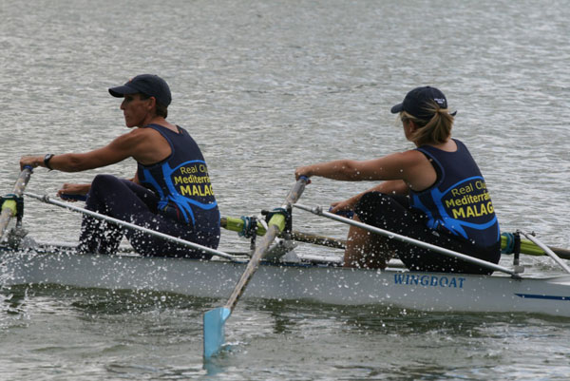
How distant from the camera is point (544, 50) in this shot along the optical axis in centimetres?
6769

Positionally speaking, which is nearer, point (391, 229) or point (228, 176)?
point (391, 229)

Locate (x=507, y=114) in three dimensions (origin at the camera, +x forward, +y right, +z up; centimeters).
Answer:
(4462, 456, 156)

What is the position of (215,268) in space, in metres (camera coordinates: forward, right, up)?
(19.34, -0.62, -0.69)

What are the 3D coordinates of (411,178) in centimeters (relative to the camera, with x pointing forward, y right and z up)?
(1764, 103, 10)

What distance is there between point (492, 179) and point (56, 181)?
642cm

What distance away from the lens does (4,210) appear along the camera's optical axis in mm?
19172

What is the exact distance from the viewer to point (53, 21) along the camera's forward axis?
74.9 metres

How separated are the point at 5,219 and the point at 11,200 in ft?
1.03

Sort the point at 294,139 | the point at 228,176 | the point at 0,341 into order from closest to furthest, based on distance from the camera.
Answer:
the point at 0,341
the point at 228,176
the point at 294,139

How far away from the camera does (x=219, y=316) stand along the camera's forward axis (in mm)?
16719

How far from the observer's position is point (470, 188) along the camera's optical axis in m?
17.8

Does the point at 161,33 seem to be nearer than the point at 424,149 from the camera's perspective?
No

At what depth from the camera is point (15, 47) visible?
207 ft

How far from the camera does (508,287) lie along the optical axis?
1830 centimetres

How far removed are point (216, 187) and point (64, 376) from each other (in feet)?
50.2

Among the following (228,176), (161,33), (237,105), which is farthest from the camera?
(161,33)

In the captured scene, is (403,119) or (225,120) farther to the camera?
(225,120)

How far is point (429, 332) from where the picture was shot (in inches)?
709

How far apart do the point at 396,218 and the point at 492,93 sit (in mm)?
33171

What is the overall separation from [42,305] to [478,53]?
47.8 m

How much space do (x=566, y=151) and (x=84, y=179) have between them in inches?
356

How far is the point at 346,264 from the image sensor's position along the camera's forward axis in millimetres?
19109
